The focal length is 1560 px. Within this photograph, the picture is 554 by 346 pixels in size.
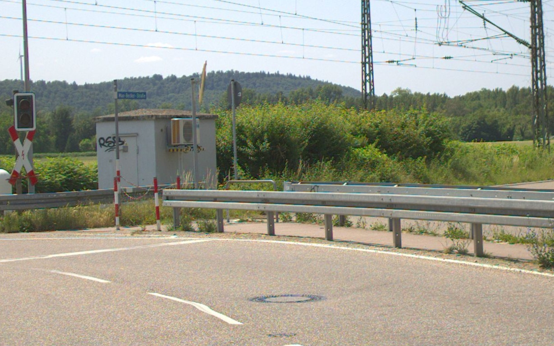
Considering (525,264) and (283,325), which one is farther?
(525,264)

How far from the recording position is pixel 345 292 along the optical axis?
15.8 meters

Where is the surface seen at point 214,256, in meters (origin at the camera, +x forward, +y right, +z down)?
(20.77, -0.83, 1.11)

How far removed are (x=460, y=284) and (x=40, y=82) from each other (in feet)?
60.7

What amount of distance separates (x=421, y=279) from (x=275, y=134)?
76.2 ft

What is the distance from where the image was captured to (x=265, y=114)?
134 feet

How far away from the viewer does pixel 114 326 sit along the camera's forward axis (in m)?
13.3

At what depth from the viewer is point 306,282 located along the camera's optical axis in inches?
672

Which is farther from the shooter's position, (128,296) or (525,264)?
(525,264)

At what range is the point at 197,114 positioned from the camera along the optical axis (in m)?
37.4

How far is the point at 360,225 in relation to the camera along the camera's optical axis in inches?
1023

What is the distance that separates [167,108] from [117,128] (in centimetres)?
130

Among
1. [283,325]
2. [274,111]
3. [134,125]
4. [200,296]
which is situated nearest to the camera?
[283,325]

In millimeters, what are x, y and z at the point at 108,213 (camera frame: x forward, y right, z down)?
(31606, -3418, 809)

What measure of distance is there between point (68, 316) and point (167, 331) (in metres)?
1.87

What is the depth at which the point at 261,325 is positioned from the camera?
13.3 metres

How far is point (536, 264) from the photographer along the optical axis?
1777 centimetres

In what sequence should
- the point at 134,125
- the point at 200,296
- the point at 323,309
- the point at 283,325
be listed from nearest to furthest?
the point at 283,325
the point at 323,309
the point at 200,296
the point at 134,125

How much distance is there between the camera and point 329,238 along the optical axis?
2273 centimetres

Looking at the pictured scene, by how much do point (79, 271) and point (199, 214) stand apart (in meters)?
12.1

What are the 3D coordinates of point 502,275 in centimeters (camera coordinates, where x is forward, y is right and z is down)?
(1714, 249, 112)

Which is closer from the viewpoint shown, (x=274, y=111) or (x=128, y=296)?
(x=128, y=296)

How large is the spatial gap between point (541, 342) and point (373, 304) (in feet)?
10.1
